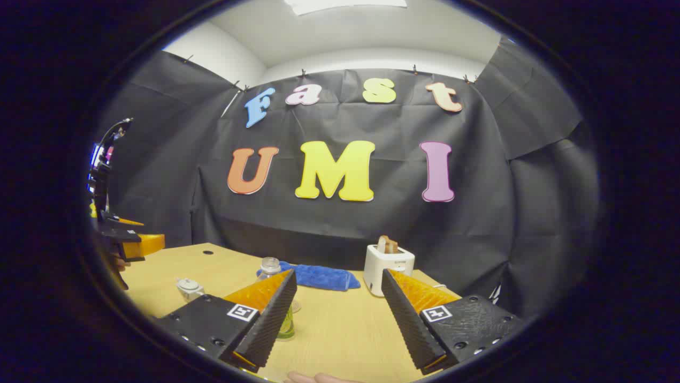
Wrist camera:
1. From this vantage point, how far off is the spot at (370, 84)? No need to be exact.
92 centimeters.
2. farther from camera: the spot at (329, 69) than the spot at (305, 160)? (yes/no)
Yes.
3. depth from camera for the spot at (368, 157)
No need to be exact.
76 centimeters.
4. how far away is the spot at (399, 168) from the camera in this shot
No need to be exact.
71 centimeters.
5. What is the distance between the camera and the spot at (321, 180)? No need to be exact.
78 centimeters.
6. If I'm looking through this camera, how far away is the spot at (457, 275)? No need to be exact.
55 centimeters.
